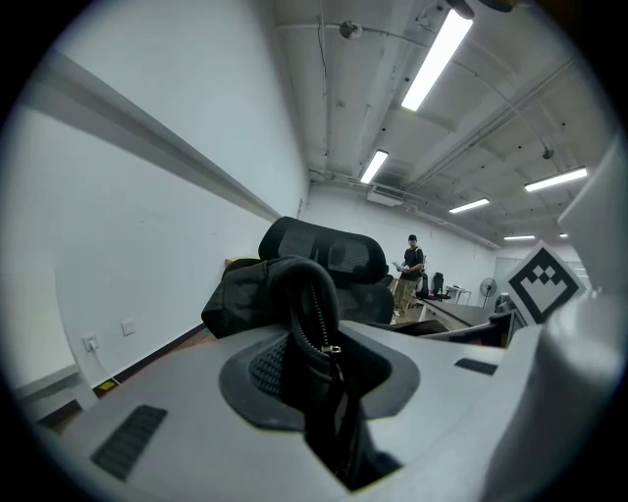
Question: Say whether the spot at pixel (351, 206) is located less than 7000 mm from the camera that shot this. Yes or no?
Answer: yes

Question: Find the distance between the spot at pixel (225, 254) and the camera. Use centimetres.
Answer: 138.4 cm

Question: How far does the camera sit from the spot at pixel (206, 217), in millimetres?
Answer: 1030 mm

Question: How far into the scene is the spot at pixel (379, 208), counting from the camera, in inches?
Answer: 159.3 in

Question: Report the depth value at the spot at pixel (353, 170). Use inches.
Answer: 130.9 in

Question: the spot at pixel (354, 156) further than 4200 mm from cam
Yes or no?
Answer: no

